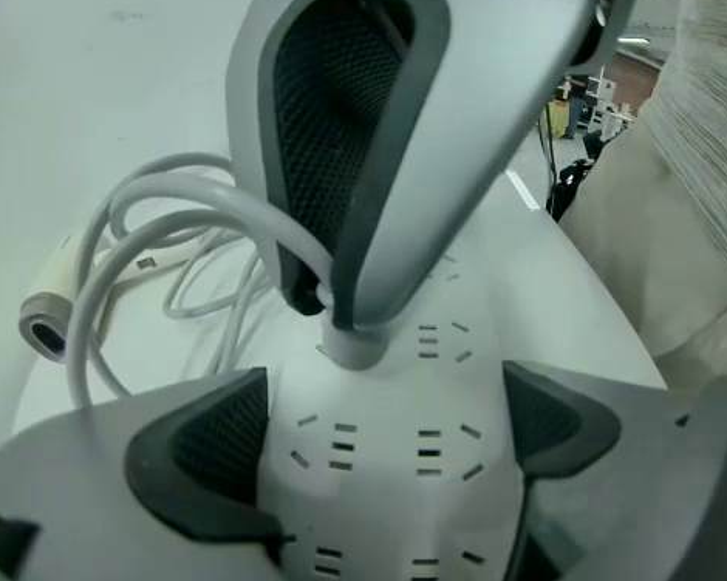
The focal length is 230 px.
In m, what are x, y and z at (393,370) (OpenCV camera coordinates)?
(0.009, 0.026, 0.073)

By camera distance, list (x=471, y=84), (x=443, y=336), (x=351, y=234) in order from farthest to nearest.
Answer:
(x=443, y=336), (x=351, y=234), (x=471, y=84)

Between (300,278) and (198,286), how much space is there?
15.0 centimetres

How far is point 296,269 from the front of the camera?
72mm

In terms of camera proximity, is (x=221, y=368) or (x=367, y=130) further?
(x=221, y=368)

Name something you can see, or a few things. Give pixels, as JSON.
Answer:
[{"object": "white power strip", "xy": [382, 484]}]

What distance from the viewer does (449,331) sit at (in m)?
0.08

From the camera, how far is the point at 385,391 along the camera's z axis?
0.07 metres

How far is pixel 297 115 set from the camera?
62 mm

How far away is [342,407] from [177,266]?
228mm

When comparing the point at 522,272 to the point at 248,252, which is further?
the point at 248,252

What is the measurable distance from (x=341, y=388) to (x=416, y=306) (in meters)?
0.04

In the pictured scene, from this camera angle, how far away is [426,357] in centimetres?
7.4

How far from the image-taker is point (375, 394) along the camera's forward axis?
0.225 feet

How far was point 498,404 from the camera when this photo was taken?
63 millimetres

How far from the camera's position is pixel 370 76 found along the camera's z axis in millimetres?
73

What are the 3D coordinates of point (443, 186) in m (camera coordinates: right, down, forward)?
(0.015, -0.020, 0.040)

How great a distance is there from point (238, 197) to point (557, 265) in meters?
0.20
